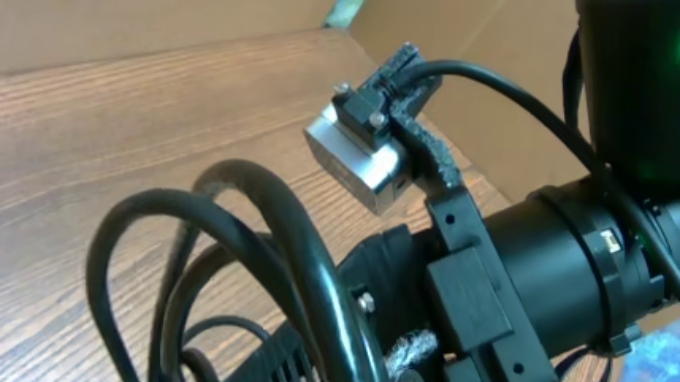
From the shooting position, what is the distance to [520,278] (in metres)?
0.16

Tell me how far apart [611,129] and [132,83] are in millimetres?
623

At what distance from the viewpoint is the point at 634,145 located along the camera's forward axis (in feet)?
0.51

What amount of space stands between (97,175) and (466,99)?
62.4 cm

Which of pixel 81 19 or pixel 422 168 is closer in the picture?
pixel 422 168

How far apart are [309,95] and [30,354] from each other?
53.1cm

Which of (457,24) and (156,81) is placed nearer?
(156,81)

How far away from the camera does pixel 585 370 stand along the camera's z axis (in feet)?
2.45

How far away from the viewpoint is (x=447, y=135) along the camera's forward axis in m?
0.97

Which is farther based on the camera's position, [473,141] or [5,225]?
[473,141]

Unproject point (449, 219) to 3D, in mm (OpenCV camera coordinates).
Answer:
(34, 9, 155)

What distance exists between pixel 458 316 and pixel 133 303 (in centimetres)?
42.3

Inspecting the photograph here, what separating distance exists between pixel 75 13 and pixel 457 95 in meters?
0.61

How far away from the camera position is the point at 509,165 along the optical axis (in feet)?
3.01

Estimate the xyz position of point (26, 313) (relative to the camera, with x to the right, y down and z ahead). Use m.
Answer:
(-0.259, 0.102, 0.449)

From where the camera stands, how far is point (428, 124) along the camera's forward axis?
3.195 ft

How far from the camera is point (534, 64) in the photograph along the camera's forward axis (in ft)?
2.72

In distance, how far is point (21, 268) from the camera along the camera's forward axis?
46.9cm

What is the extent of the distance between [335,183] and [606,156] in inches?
22.59

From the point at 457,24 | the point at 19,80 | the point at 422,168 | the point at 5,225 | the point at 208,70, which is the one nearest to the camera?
the point at 422,168

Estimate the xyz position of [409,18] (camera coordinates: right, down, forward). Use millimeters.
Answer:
(129, -316, 947)

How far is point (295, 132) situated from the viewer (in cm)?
76.3

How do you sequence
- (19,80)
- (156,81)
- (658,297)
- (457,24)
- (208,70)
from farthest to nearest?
1. (457,24)
2. (208,70)
3. (156,81)
4. (19,80)
5. (658,297)
